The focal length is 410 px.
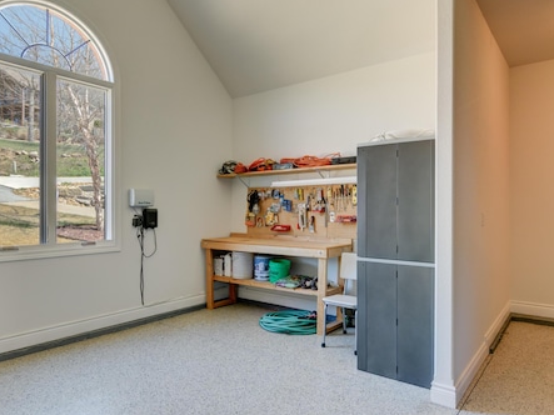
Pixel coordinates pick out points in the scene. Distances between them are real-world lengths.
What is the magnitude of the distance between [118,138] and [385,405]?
11.2 feet

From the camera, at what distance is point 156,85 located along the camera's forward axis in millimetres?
4540

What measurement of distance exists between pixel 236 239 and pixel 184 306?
1001 mm

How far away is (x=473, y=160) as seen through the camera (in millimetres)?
2907

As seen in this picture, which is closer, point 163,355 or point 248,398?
point 248,398

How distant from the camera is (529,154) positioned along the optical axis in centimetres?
431

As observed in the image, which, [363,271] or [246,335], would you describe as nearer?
[363,271]

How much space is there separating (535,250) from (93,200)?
463 centimetres

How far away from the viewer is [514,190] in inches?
173

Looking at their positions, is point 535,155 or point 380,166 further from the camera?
point 535,155

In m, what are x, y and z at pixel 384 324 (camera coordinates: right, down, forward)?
(0.79, 0.86, 2.95)

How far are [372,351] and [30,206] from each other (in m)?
3.15

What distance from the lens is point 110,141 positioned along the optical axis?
411 cm

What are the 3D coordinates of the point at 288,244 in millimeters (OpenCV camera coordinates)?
(122, 399, 4357)

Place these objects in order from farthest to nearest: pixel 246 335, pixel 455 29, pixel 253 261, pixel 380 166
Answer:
pixel 253 261 > pixel 246 335 > pixel 380 166 > pixel 455 29

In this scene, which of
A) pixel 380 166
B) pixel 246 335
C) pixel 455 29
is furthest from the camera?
pixel 246 335

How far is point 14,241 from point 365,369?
10.1 feet

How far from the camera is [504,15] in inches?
126

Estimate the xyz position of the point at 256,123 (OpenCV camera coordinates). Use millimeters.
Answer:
(-261, -1102, 5328)

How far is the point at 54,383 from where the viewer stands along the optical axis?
9.36ft

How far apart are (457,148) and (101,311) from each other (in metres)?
3.50

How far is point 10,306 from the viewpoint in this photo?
3342mm

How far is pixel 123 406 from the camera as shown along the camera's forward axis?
98.9 inches
